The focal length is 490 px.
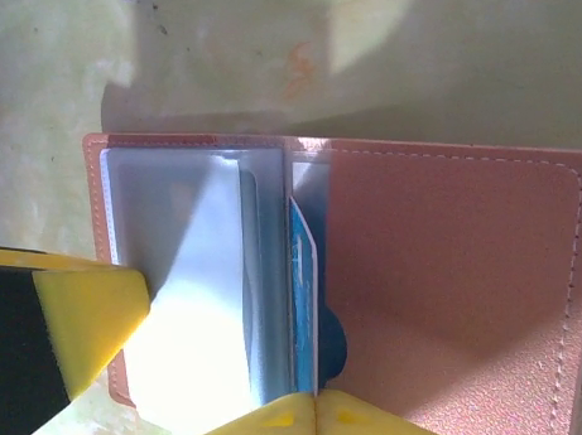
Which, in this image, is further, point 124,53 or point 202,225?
point 124,53

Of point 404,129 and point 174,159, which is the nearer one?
point 404,129

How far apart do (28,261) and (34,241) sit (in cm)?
9.1

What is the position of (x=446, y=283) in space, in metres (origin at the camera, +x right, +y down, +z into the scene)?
(0.035, 0.015, 0.109)

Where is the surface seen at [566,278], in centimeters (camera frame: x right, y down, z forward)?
(5.6, 1.2, 9.7)

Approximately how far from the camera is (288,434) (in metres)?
0.073

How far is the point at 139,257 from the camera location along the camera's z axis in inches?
6.28

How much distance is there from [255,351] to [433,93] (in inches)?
3.27

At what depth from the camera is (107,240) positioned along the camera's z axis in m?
0.180

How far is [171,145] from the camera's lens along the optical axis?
0.154 meters

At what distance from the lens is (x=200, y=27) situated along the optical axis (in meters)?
0.143

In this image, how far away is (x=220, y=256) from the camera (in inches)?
5.45

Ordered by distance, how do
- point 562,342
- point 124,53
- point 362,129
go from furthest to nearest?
point 124,53 → point 362,129 → point 562,342

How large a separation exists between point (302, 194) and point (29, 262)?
0.077m

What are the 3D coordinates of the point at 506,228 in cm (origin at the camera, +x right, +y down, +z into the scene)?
(4.5, 0.2, 10.1)

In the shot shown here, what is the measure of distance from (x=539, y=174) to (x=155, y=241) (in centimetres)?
10.9

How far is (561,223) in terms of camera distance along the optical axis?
0.316 ft

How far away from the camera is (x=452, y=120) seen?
0.110m

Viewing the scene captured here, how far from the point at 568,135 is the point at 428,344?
0.180 feet

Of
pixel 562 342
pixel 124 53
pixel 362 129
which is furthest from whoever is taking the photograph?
pixel 124 53

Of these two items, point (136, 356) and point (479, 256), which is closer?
point (479, 256)

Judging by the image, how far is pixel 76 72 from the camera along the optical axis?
0.581 feet

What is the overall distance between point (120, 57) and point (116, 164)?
3.6 centimetres
